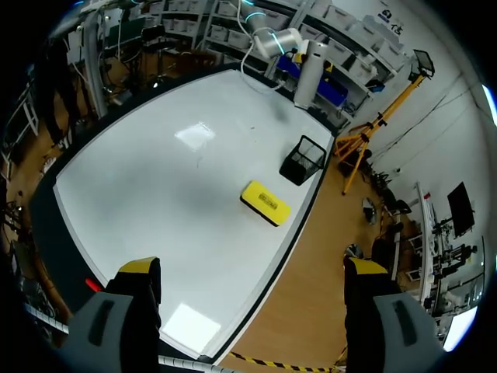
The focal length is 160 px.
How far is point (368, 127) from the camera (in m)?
1.59
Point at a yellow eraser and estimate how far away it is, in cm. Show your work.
Pixel: (256, 196)
Edge pixels: (246, 188), (287, 219)
Size in the image = √((287 − 246)² + (219 − 188)²) = 51 px
Real size ≈ 11.3 cm
Distance from the camera = focal length × real size / size in the image = 160 × 11.3 / 51 = 35.5 cm
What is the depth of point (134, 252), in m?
0.24
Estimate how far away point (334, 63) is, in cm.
117.5
